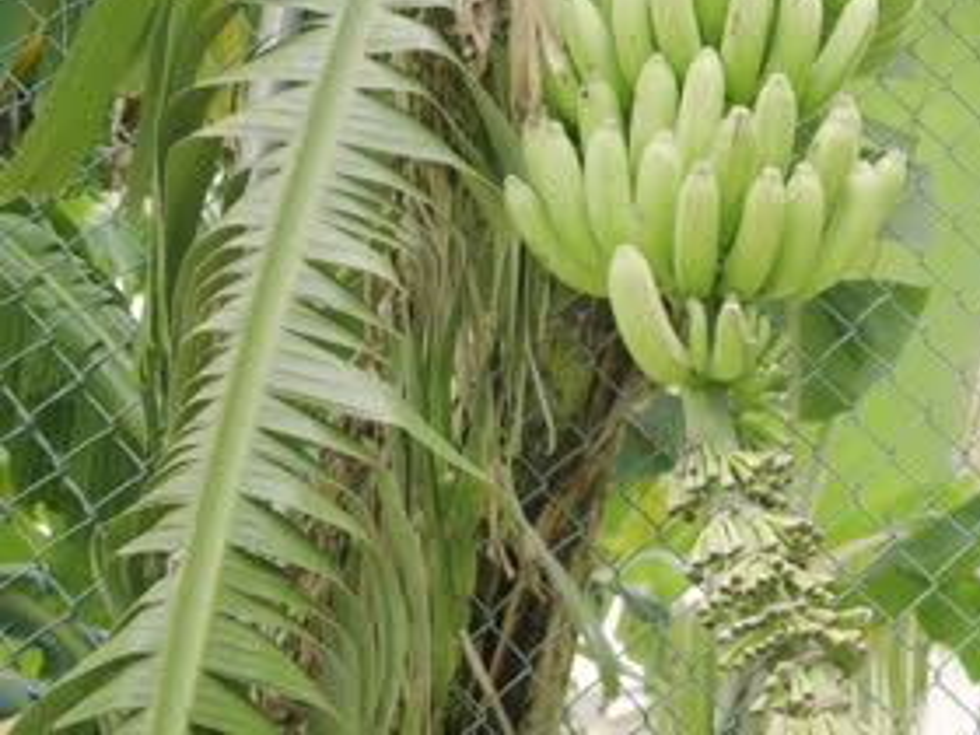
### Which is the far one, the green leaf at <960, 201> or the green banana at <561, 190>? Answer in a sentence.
Comparing how far the green leaf at <960, 201> and the green banana at <561, 190> are from the camera, the farther is the green leaf.

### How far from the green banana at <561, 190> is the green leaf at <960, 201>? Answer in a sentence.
The 3D distance between the green leaf at <960, 201> and the green banana at <561, 190> comes to 1.37m.

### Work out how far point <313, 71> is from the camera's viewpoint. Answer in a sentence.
Point <313, 71> has a depth from the camera of 2.48m.

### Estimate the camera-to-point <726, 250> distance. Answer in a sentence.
From where the picture was taken, point <726, 250> is about 2.50m away.

